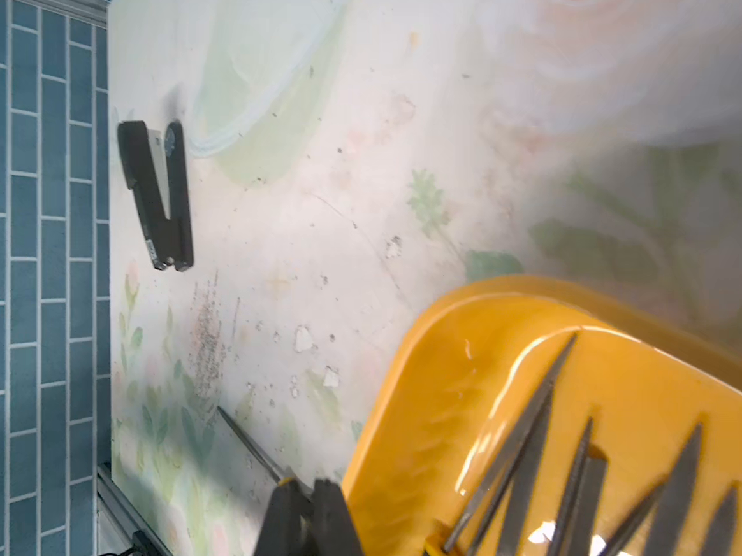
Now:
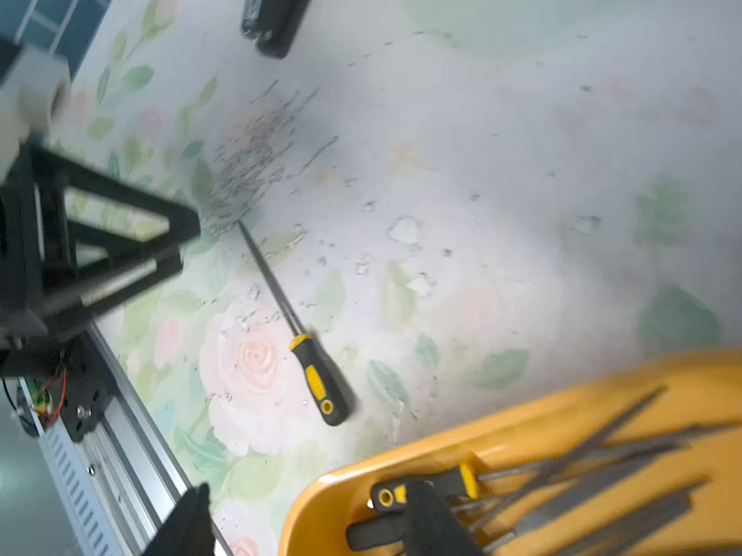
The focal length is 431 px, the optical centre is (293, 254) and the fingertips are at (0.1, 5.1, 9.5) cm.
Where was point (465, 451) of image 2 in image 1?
[424, 521]
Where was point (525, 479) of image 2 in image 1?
[472, 523]
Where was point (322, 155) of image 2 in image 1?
[237, 317]
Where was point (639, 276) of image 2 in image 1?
[446, 262]
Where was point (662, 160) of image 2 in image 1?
[405, 164]
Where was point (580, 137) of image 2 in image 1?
[354, 186]
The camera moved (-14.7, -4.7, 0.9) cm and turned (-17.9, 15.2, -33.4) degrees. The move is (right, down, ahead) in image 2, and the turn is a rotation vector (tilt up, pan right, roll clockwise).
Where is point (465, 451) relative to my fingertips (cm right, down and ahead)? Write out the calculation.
In image 1: (424, 521)
Lens distortion: small
Without the rotation = (424, 521) rotated by (17.9, -15.2, 33.4) degrees = (193, 359)
Disparity in x = 193 - 465 = -272 px
Pixels from centre = 193 - 293 = -100 px
Depth = (focal length * move right - pixels from centre * move ahead) / disparity = (431 * (-14.7) - (-100) * 0.9) / (-272) = (-6335.7 - (-90)) / (-272) = -6245.7 / (-272) = 23.0 cm
Right of the camera ≈ 9.1 cm
Down from the camera ≈ 9.8 cm
Offset = (right, down, depth) - fingertips = (9.1, 9.8, 23.0) - (0.1, 5.1, 9.5) = (9.0, 4.7, 13.5) cm
Between the fingers? no
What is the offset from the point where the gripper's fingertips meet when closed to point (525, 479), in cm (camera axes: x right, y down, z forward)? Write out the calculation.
In image 1: (472, 523)
Lens distortion: small
Without the rotation = (472, 523) rotated by (17.9, -15.2, 33.4) degrees = (227, 377)
Disparity in x = 227 - 525 = -298 px
Pixels from centre = 227 - 293 = -66 px
Depth = (focal length * move right - pixels from centre * move ahead) / disparity = (431 * (-14.7) - (-66) * 0.9) / (-298) = (-6335.7 - (-59.4)) / (-298) = -6276.3 / (-298) = 21.1 cm
Right of the camera ≈ 11.4 cm
Down from the camera ≈ 10.3 cm
Offset = (right, down, depth) - fingertips = (11.4, 10.3, 21.1) - (0.1, 5.1, 9.5) = (11.3, 5.2, 11.6) cm
Between the fingers? no
